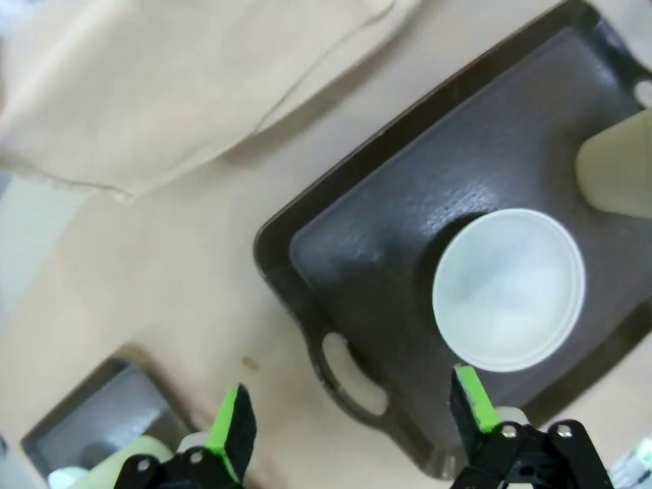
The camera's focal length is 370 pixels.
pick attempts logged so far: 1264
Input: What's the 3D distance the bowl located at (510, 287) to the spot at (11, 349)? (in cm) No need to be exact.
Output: approx 55 centimetres
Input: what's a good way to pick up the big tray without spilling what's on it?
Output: hold both handles, keep it level
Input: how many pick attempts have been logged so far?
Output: 1264 pick attempts have been logged so far.
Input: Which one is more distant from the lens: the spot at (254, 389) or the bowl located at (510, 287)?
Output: The spot at (254, 389) lies farther out.
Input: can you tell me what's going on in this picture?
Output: a gripper with bright green on its fingers is over a beige surface with a big dark tray holding a round white bowl and a pale cup, plus a smaller dark tray and a cream cloth.
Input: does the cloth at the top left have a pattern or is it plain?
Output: plain, with a few soft folds
